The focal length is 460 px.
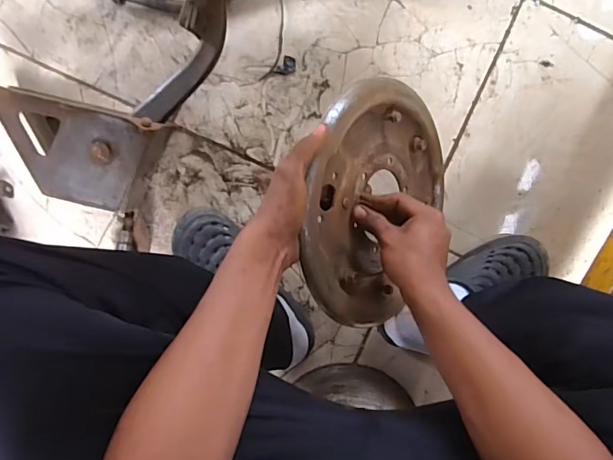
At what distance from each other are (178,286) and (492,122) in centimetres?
50.7

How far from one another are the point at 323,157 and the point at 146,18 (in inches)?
16.26

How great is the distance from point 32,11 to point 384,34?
513mm

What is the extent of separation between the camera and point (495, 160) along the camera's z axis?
679 mm

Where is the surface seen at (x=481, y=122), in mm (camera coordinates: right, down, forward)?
(267, -164, 675)

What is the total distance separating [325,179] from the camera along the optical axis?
48.2 cm

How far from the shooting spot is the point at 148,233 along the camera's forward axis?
2.340 feet

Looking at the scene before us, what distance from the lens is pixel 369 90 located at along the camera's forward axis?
1.658ft

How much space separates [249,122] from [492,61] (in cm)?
37.9

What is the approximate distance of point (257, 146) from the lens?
0.698m

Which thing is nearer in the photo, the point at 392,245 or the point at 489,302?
the point at 392,245

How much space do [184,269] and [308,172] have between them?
198mm

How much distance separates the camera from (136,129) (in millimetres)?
626

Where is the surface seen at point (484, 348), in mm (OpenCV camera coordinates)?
(161, 107, 400)

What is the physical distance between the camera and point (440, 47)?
670 millimetres

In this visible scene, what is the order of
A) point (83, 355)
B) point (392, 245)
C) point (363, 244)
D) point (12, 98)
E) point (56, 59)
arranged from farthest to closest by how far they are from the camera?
point (56, 59)
point (12, 98)
point (363, 244)
point (392, 245)
point (83, 355)

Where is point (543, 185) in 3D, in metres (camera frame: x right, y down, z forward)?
(0.367, -0.069, 0.678)

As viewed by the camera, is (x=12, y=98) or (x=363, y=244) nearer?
(x=363, y=244)

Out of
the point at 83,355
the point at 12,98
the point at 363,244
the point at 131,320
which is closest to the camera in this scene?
the point at 83,355

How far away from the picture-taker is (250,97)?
691 mm

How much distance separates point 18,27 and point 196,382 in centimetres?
63.3

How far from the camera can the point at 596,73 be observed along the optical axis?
655mm

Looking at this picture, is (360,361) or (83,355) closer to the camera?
(83,355)
